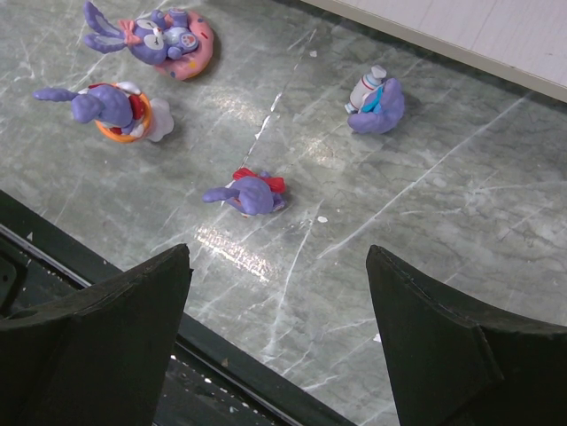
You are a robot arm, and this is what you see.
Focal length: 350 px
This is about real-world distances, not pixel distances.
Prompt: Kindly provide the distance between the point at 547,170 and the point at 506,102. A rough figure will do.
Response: 0.06 meters.

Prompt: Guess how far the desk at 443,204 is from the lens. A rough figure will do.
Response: 0.28 meters.

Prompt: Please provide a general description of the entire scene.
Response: Several small, mostly purple figurines stand on a grey, marble-patterned surface, viewed from above. Two dark gripper fingers extend into the lower part of the view. A pale panel crosses the upper right corner, and a black edge runs along the lower left.

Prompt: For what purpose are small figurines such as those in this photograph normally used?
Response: Decoration, collecting or play.

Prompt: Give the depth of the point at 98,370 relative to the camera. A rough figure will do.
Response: 0.08 meters.

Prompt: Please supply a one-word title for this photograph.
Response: Figurines

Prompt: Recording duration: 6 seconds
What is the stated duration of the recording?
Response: 6 seconds

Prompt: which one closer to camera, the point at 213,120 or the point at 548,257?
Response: The point at 548,257.

